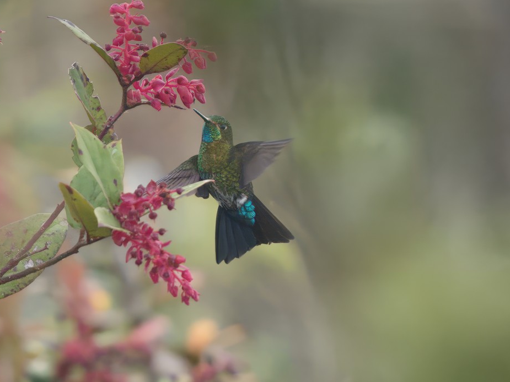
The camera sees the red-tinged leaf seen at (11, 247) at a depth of 0.52 m.
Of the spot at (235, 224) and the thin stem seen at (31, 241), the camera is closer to the thin stem seen at (31, 241).
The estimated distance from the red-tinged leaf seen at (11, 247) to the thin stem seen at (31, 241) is 0.03 m.
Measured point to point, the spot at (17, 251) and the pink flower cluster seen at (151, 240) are 0.08 m apart.
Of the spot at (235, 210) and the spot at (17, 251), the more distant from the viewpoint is the spot at (235, 210).
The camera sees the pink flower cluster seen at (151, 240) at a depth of 0.50 m.
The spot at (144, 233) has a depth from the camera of 0.50 m.
